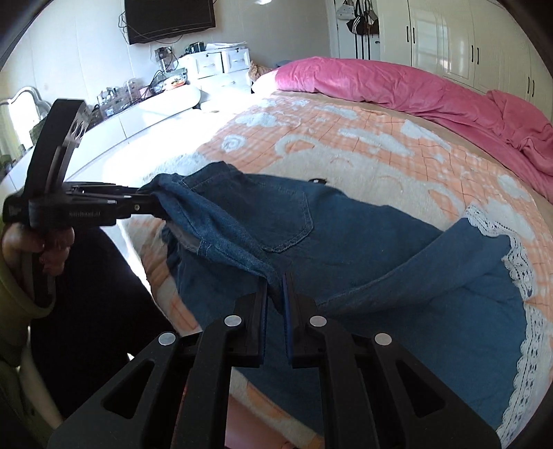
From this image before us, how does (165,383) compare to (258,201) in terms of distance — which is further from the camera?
(258,201)

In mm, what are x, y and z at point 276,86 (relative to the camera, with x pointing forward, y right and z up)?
(885, 9, 699)

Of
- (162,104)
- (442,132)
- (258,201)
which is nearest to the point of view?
(258,201)

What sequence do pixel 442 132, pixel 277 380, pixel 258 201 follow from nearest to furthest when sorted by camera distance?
pixel 277 380
pixel 258 201
pixel 442 132

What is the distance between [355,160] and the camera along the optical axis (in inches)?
13.58

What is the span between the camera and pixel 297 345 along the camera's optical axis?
0.064 meters

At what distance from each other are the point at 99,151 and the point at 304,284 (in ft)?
4.638

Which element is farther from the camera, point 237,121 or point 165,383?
point 237,121

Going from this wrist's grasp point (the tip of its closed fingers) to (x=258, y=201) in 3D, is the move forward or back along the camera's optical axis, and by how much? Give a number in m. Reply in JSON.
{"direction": "forward", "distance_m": 0.063}

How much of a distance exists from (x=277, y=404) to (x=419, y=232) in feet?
0.632

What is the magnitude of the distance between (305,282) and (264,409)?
0.118 m

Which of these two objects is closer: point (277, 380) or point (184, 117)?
point (277, 380)

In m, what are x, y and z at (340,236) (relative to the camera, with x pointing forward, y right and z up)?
(0.170, 0.054, -0.007)

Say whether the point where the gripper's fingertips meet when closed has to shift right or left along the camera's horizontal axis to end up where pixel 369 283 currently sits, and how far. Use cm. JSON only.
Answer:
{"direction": "right", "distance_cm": 6.9}

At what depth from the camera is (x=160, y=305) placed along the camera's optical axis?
21.4cm

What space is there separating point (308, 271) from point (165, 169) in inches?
14.76

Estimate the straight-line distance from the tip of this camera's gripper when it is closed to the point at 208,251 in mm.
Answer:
50

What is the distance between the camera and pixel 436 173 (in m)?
0.298

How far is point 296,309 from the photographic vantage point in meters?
0.080

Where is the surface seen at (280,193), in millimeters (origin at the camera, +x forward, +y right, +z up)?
(200, 6, 33)

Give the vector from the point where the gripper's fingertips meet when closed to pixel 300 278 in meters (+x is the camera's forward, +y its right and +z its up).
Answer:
(0.020, 0.018, 0.000)

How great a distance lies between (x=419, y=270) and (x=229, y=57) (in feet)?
5.953

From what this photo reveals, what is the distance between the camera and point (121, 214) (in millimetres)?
141

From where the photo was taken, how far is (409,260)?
14.5cm

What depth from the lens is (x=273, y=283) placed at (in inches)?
4.18

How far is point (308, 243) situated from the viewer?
168mm

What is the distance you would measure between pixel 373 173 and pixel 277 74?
901 millimetres
